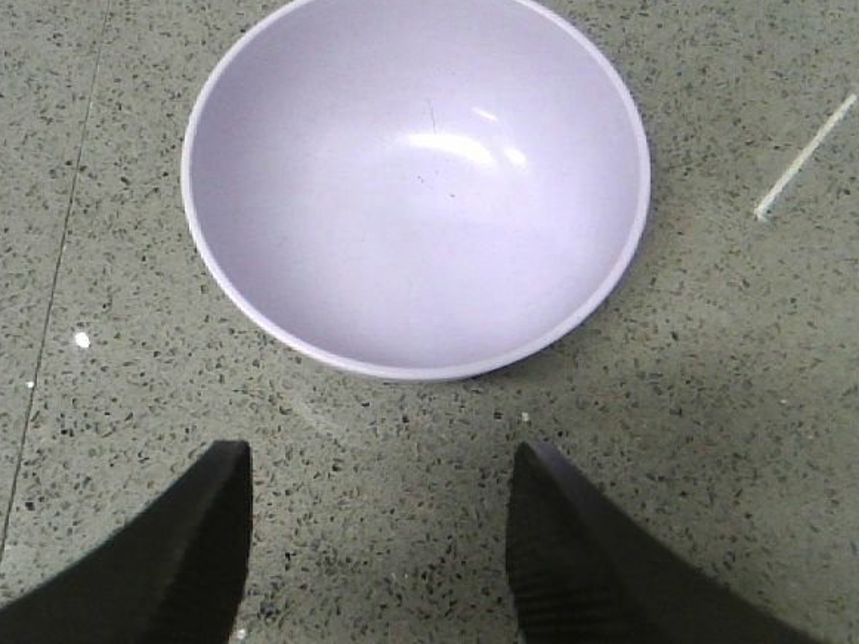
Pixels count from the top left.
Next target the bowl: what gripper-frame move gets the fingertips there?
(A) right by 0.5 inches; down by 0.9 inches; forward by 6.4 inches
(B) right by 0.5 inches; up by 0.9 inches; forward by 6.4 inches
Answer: B
